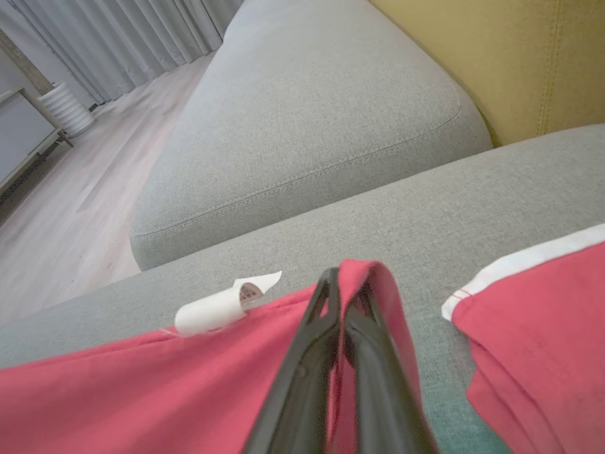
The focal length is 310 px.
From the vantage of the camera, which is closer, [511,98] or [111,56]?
[511,98]

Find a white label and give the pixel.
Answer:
(219, 306)

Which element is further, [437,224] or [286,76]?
[286,76]

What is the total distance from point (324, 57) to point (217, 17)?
118.15 inches

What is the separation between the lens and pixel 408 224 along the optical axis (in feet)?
0.742

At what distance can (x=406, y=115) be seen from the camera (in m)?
0.387

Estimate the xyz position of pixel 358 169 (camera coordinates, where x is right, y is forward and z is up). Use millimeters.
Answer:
(70, 388, 71)

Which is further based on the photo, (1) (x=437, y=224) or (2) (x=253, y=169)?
(2) (x=253, y=169)

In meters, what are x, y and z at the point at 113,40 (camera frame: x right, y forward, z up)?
(-1.741, 3.137, 1.717)

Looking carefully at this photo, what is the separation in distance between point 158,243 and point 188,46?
330.6 cm

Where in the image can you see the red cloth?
[125, 379]

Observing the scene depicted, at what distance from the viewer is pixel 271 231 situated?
0.303 meters

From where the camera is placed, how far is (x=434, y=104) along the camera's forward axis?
1.272ft

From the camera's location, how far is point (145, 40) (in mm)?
3114

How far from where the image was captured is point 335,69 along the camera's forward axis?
534 mm

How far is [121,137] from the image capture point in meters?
2.254

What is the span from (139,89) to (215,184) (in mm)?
3361

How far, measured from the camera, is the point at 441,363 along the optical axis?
0.143 m

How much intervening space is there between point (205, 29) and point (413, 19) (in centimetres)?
301.6
